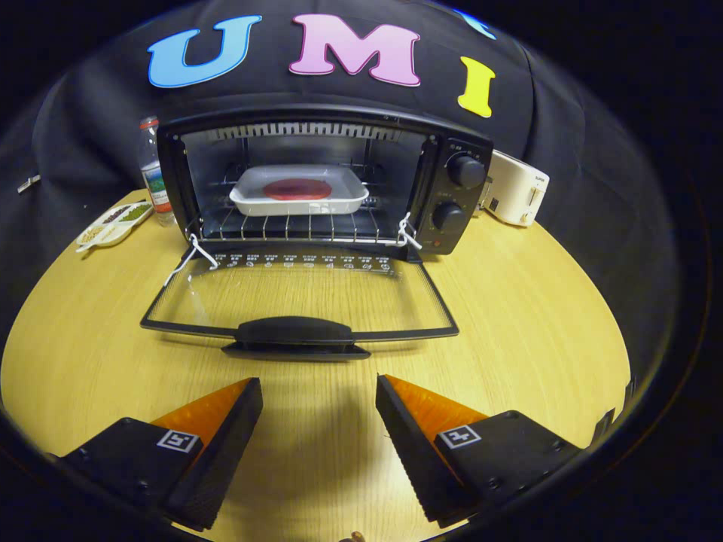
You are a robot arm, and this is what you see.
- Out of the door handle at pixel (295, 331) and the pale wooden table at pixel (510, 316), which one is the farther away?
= pale wooden table
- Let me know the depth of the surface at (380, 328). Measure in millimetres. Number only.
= 232
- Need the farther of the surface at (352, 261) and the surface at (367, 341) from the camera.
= surface at (352, 261)
